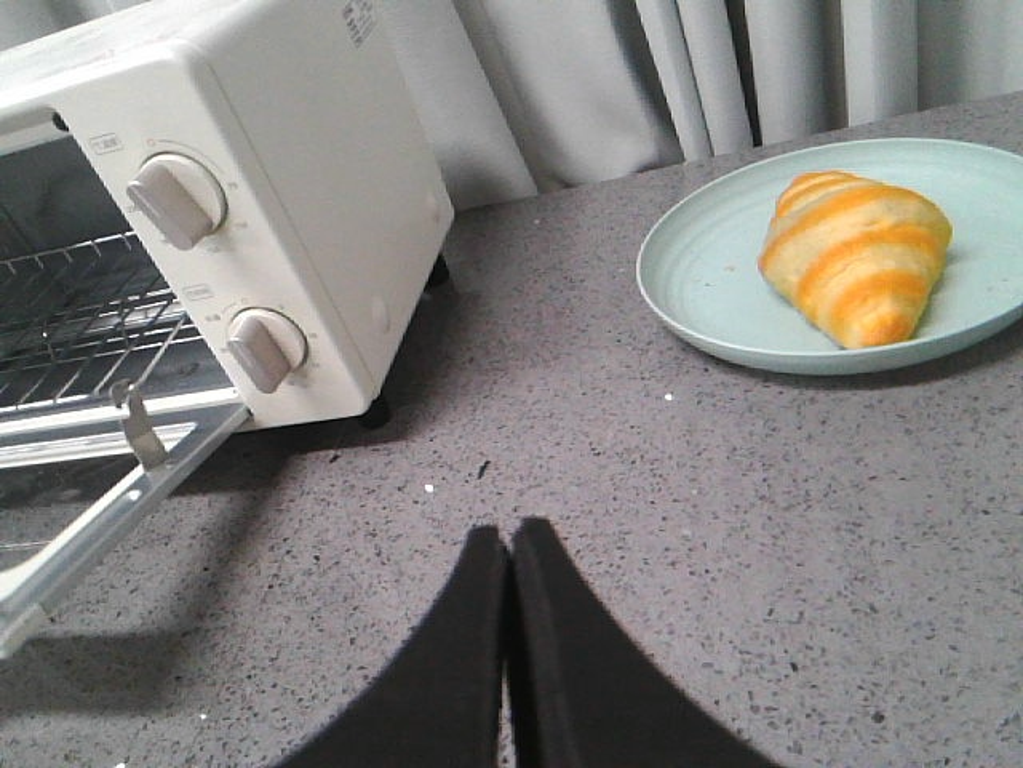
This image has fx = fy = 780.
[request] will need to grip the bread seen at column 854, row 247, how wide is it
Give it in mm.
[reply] 76 mm
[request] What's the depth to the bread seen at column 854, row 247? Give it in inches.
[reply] 13.6 in
